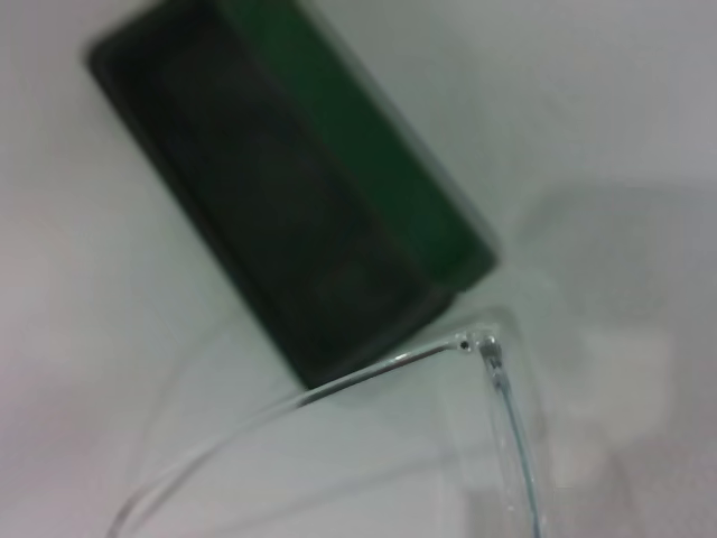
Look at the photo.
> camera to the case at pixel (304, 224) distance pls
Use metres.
about 0.247 m
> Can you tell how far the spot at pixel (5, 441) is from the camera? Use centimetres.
about 23.1 cm
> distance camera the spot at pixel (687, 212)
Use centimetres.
about 24.6 cm
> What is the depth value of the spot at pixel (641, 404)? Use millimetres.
about 229 mm
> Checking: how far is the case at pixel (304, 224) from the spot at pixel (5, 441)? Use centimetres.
about 12.5 cm
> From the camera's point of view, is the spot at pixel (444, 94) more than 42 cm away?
no
